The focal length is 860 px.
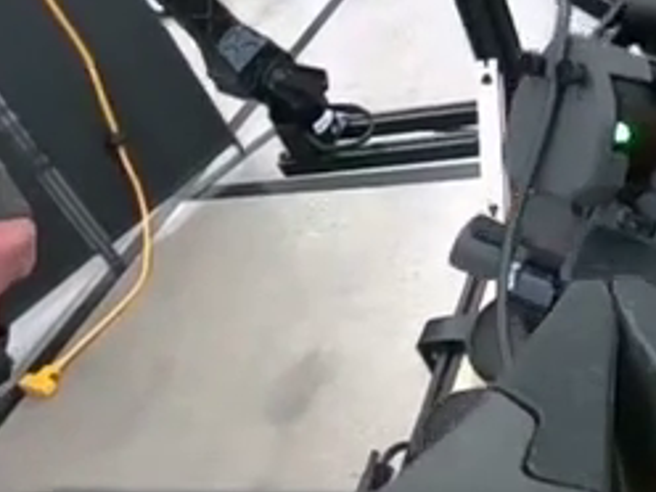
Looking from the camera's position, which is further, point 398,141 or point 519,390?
point 398,141

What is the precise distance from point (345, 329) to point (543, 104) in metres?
1.589

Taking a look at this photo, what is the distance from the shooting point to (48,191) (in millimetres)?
2543

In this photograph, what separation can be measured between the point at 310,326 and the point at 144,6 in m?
1.236

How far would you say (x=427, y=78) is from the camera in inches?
103.50

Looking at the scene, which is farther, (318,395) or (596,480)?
(318,395)

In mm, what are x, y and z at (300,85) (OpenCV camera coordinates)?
(-25, -162, 876)

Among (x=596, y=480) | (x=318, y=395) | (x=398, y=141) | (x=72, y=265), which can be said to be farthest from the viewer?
(x=72, y=265)

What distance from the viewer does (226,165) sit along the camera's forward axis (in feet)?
9.284

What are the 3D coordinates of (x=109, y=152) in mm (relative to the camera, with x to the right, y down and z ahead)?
(-609, -279, 2649)

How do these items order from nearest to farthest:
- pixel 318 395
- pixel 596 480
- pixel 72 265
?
1. pixel 596 480
2. pixel 318 395
3. pixel 72 265

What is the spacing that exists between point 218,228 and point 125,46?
62.3 centimetres

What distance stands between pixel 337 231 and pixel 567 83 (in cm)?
189.2

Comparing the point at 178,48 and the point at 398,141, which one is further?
the point at 178,48

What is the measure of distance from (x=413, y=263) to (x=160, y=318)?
27.11 inches

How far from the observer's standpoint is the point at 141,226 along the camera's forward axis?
2.698 metres

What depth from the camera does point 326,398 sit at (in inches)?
71.91

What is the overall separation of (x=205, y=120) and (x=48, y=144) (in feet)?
1.665

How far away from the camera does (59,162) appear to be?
2.558m

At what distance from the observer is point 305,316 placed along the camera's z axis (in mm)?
2065

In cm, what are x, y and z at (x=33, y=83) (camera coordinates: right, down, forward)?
(-77.2, -44.6, 249.2)

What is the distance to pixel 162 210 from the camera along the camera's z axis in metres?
2.749

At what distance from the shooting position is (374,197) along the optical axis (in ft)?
7.614
